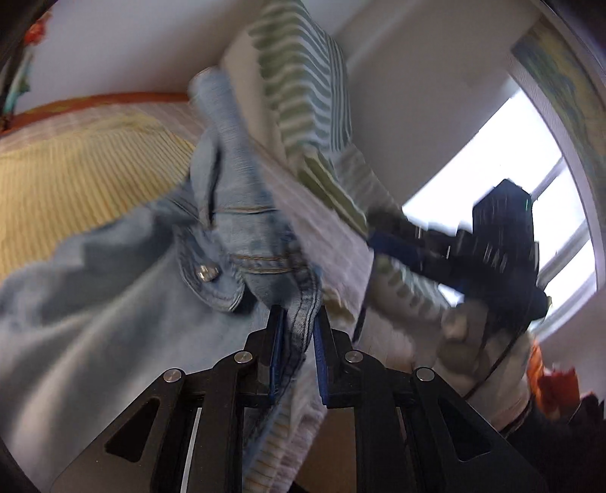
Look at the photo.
Prompt: depth of the surface at x=302, y=66
[A] 66.1 centimeters
[B] 42.9 centimeters
[C] 156.9 centimeters
[D] 101.8 centimeters
Response: B

Prompt: How far away from the viewer does the surface at x=416, y=64 sit?
[A] 83.4 centimeters
[B] 51.6 centimeters
Response: A

Prompt: So how far is the surface at x=326, y=74 from the surface at x=295, y=445?
[A] 54.7 centimeters
[B] 81.6 centimeters
Response: B

Prompt: Is the camera more than 80 centimeters away from the surface at x=381, y=262?
[A] No
[B] Yes
Response: A

Prompt: Which is nearer to the camera, would you say: the surface at x=198, y=66 or the surface at x=326, y=74?
[A] the surface at x=198, y=66
[B] the surface at x=326, y=74
Response: A

Prompt: What's the as-the-crow-flies distance from the surface at x=106, y=305 to the surface at x=198, y=66?
[A] 91.7 centimeters
[B] 64.0 centimeters
[C] 44.7 centimeters
[D] 31.2 centimeters
Response: B

Prompt: Quick one: depth of the surface at x=295, y=445?
[A] 14.9 centimeters
[B] 7.2 centimeters
Response: A

